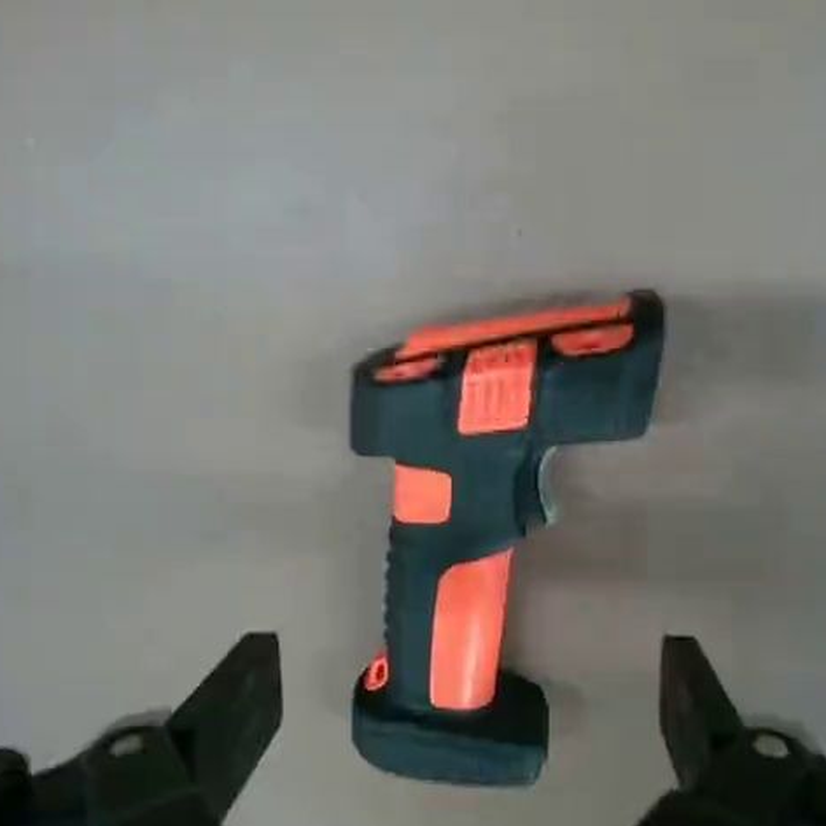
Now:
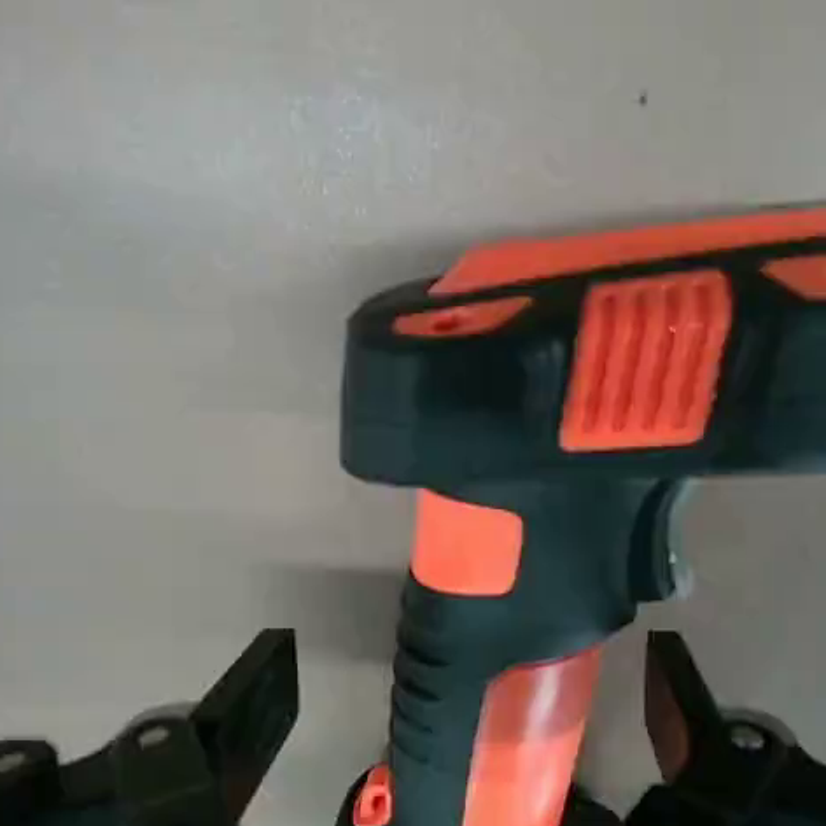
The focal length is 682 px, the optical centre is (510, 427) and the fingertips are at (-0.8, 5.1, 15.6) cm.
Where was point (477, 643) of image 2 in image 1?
[431, 551]
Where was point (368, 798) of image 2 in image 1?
[374, 670]
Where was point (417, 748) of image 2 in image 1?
[399, 623]
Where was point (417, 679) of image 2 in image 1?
[398, 577]
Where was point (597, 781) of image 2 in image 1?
[519, 661]
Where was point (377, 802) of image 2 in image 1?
[379, 670]
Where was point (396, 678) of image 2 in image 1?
[388, 584]
